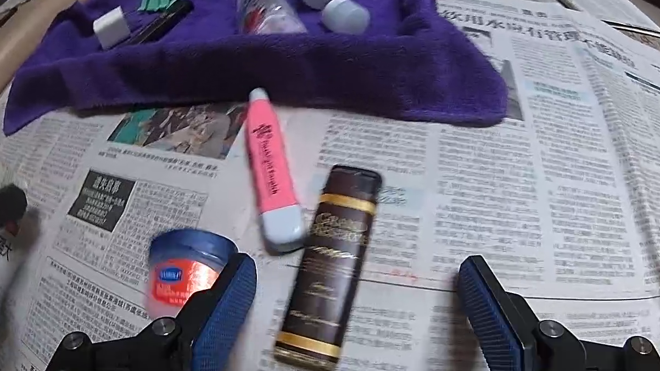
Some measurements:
Input: camera to the small blue-lidded jar distance pls
No need to be exact. Write numbers in words.
Output: Ten centimetres
Input: For a 4.2 centimetres opening, is the brown rectangular box narrow enough? True or false?
Output: True
Input: Do you think the purple towel or the pink tube is closer to the camera?
Output: The pink tube
